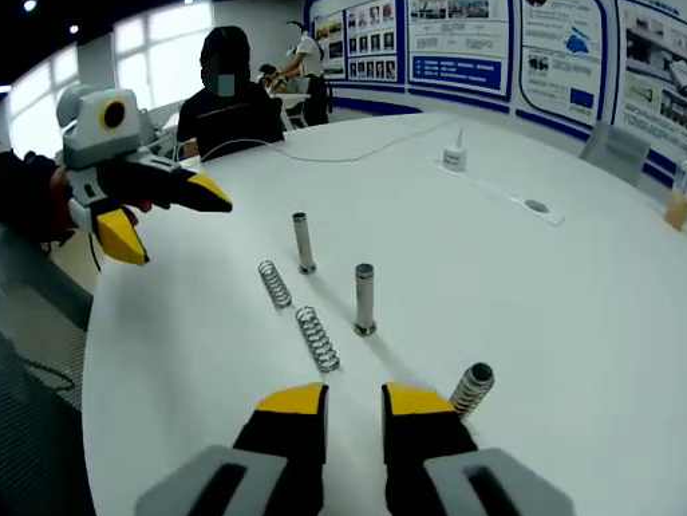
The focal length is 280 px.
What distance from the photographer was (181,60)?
2975mm

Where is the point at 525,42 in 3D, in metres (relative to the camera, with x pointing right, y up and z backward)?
(1.317, 1.585, -1.275)

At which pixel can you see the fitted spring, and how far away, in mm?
[472,388], 110 mm

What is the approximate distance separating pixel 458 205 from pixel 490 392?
264 millimetres

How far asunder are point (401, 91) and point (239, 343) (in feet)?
10.504

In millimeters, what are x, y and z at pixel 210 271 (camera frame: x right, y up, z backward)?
(-136, -14, -267)

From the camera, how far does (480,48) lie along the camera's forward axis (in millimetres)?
1639

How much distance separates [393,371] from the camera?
0.174 metres

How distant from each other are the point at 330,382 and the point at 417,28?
10.067 ft

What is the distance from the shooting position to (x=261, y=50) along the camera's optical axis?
11.709 ft

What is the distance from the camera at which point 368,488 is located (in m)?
0.113

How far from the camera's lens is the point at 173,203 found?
0.684 feet

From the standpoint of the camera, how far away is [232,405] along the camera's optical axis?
0.156m

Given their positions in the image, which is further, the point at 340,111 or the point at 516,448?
the point at 340,111

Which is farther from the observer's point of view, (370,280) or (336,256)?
(336,256)

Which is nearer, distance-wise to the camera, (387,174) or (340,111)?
(387,174)

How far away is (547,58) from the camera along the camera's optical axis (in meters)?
1.210

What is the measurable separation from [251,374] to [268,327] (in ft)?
0.141
